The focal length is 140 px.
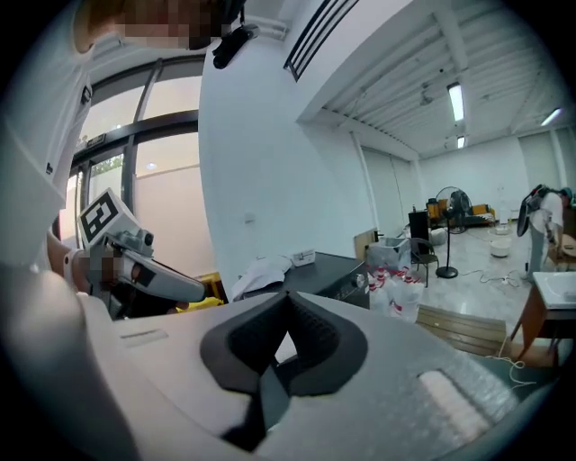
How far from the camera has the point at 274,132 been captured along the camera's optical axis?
1399 mm

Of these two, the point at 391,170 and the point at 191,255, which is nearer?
the point at 191,255

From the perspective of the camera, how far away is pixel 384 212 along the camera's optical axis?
2460 millimetres

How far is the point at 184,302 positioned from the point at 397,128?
3.837 meters

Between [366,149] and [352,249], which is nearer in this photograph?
[352,249]

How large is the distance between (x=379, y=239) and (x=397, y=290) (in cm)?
107.4

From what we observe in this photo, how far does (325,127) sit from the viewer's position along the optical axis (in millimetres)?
1711

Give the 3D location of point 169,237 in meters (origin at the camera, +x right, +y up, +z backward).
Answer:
(-1.282, -0.106, -1.221)

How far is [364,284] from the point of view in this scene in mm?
603

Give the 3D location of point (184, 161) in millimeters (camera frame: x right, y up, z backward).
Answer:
(-1213, 786, -1307)

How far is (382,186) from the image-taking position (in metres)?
2.482

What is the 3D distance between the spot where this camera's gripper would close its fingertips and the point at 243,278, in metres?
0.658

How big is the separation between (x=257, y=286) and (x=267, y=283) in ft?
0.162

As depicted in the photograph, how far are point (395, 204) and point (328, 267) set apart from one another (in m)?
3.177

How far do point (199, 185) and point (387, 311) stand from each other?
226.2 cm

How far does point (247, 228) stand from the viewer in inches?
49.54

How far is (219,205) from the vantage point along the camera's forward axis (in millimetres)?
1166

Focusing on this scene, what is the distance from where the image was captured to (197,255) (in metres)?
1.332

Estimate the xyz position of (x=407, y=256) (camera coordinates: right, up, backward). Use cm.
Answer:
(169.9, -40.4, -153.9)

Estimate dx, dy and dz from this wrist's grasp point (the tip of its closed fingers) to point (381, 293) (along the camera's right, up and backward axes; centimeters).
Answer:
(73.3, -46.0, -76.3)

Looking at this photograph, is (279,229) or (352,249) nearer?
(279,229)

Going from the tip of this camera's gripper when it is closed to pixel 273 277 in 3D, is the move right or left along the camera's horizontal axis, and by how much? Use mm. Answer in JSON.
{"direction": "left", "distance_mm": 57}

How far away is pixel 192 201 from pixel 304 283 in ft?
4.821

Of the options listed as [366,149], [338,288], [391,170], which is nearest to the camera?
[338,288]

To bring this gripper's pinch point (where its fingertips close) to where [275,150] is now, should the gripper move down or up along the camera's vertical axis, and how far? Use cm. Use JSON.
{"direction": "up", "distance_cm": 90.7}

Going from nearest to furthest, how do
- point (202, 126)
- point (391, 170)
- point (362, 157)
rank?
point (202, 126), point (362, 157), point (391, 170)

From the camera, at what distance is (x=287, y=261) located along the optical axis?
0.771 m
